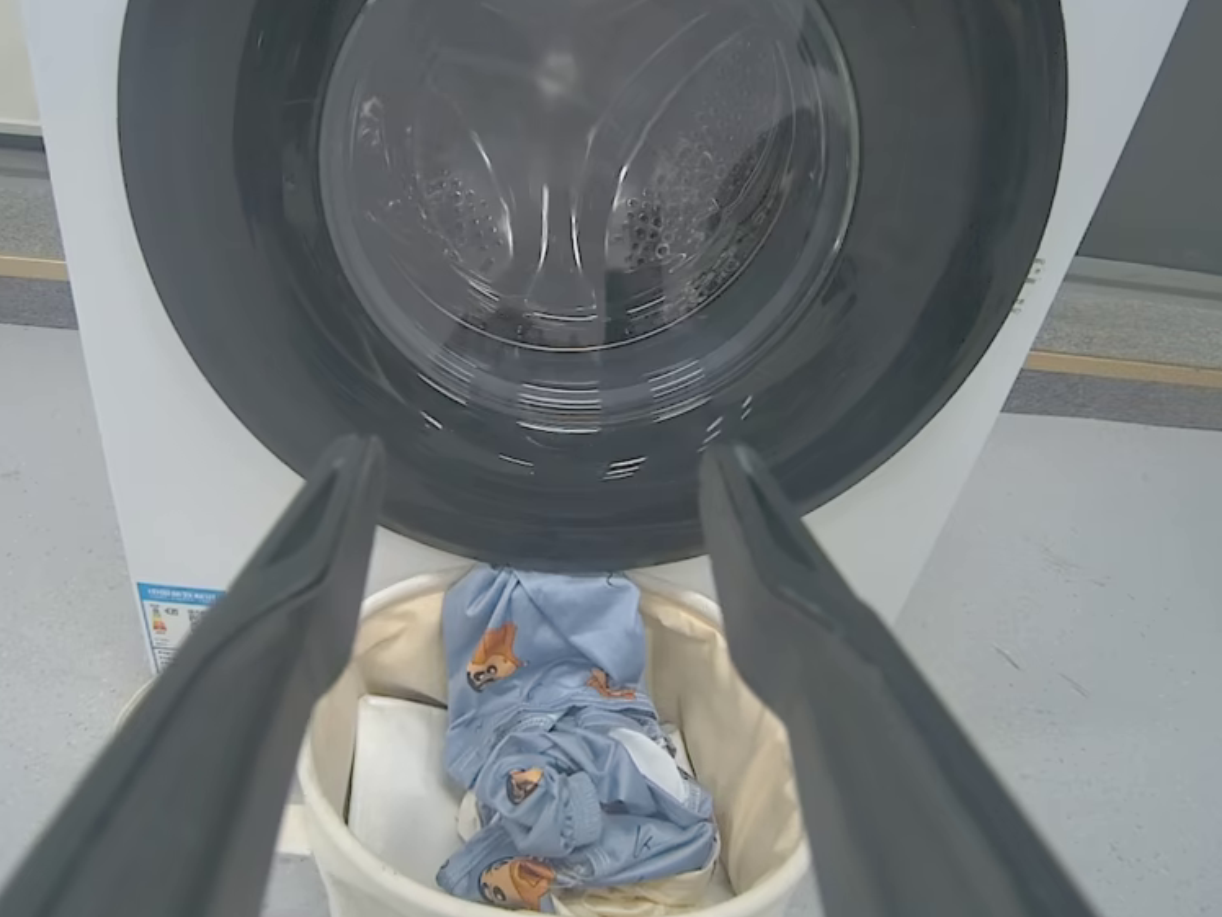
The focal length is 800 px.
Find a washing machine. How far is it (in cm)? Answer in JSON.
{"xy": [588, 111], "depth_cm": 44.8}
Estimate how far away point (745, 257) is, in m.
0.489
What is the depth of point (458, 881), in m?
0.446
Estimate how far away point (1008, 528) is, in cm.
101.7
